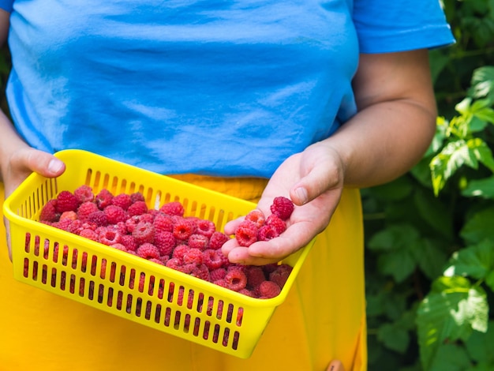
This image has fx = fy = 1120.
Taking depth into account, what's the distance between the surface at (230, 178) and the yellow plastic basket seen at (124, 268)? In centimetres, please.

16.1 cm

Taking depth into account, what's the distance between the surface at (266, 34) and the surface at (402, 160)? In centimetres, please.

23.5 cm

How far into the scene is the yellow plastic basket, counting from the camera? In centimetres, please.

102.2 cm

